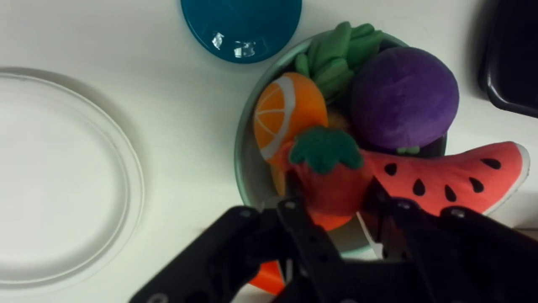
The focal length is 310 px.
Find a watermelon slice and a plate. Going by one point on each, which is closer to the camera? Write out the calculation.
Watermelon slice: pixel (445, 178), depth ≈ 16.8 cm
Plate: pixel (63, 180), depth ≈ 25.0 cm
Depths: 16.8 < 25.0
Answer: watermelon slice
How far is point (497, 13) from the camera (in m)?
0.315
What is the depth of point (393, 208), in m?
0.124
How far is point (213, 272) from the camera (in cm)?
9.2
